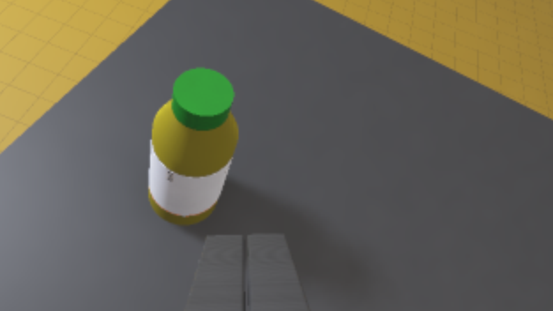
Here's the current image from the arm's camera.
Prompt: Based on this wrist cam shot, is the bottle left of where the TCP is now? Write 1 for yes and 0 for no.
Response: 1

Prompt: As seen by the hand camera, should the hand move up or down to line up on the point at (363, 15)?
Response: Up.

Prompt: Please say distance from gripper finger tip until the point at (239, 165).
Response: About 22.6cm.

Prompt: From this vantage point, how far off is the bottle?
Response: About 23.2cm.

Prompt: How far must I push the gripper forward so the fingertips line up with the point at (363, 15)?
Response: About 37.6cm.

